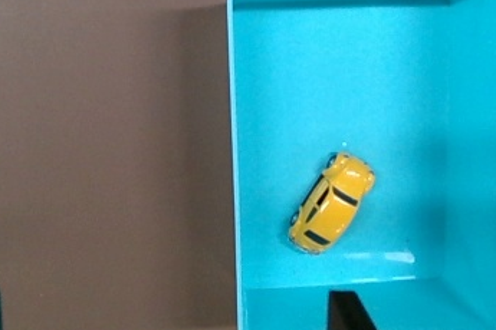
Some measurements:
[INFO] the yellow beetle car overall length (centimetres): 10.9
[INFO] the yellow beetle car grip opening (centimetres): 4.8
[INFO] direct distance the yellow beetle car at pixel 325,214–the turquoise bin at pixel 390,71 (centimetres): 15.8
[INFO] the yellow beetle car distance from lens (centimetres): 54.5
